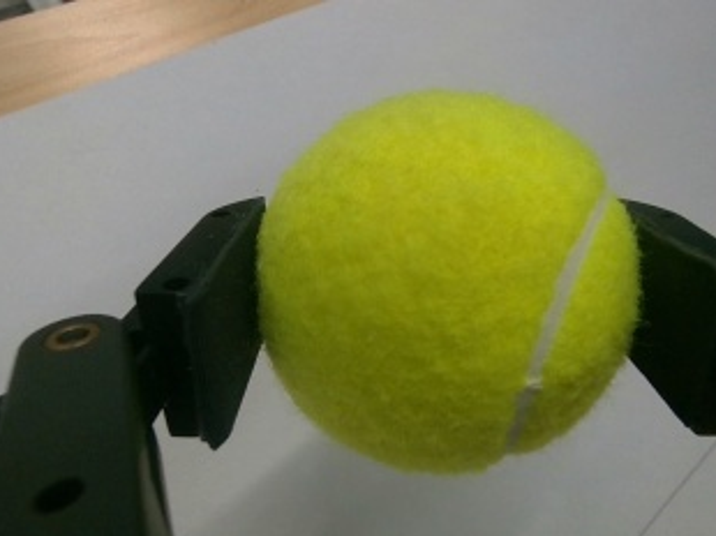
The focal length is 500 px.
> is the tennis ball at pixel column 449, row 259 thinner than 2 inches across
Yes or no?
no
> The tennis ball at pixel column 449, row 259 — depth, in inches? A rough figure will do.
3
